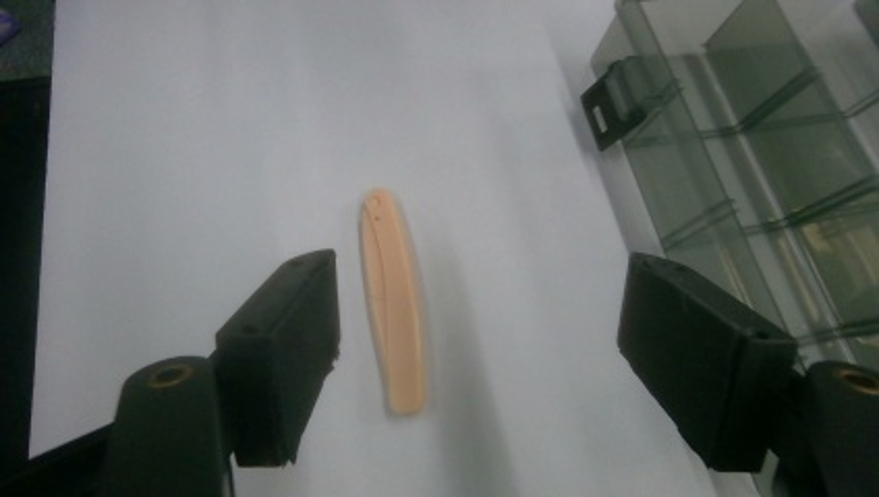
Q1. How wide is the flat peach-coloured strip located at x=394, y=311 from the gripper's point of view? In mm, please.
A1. 18 mm

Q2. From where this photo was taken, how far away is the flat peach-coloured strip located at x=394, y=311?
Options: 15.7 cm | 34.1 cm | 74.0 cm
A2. 15.7 cm

